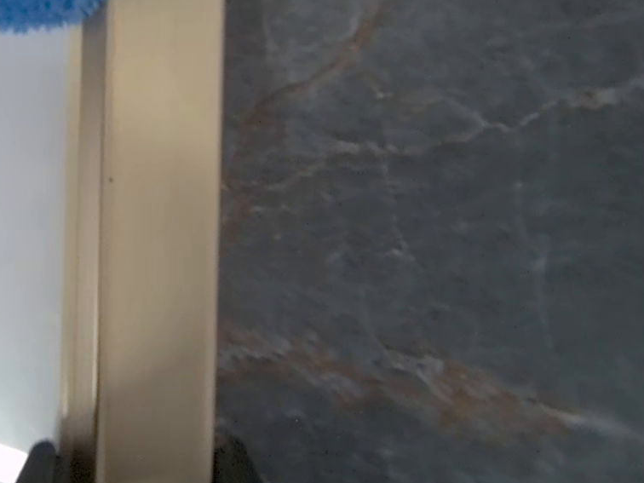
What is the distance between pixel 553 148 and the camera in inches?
4.38

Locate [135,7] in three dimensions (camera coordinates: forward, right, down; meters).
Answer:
(0.075, -0.025, -0.031)

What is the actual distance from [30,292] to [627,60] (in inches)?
4.18

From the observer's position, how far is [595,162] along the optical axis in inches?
4.43

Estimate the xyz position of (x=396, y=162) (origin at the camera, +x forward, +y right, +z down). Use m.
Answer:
(0.107, 0.011, -0.013)

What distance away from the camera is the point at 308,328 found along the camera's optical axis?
0.354 feet

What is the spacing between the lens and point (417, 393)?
11.2 centimetres

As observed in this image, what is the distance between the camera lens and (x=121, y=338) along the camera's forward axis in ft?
0.264

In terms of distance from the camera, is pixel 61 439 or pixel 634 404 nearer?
pixel 61 439

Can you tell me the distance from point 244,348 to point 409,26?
0.194 ft

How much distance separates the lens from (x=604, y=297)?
115mm

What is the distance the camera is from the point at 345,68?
0.104 meters

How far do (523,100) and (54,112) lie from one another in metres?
0.079

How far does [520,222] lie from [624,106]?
0.024 metres

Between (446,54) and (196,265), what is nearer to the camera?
(196,265)

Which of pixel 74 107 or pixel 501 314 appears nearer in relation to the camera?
pixel 74 107

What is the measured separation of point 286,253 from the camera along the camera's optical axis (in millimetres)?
106
